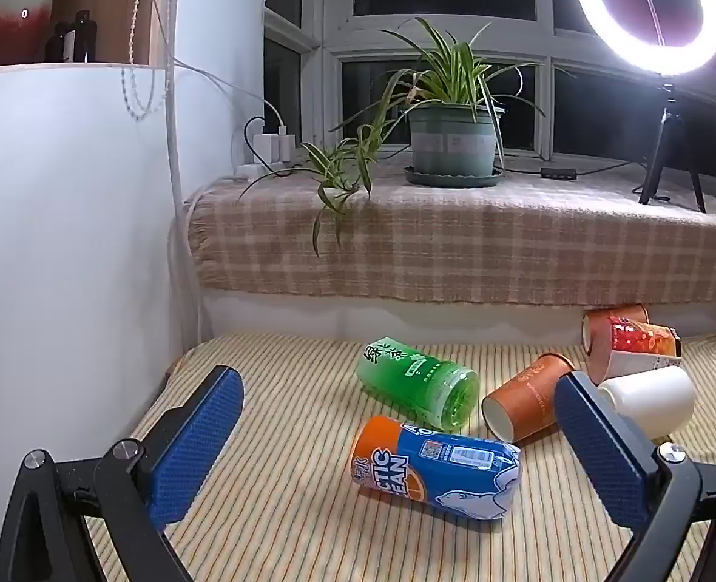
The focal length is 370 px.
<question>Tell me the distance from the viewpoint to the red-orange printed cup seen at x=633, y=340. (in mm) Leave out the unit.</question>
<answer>323</answer>
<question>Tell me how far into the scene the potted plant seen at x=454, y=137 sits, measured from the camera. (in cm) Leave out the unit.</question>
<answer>47.4</answer>
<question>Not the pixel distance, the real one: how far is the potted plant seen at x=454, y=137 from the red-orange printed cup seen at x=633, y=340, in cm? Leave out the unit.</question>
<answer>35.2</answer>
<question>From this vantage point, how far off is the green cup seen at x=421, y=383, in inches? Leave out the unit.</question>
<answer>13.4</answer>
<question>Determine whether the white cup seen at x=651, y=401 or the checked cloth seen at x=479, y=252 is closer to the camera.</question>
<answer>white cup</answer>
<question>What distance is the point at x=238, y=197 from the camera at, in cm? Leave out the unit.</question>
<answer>48.8</answer>
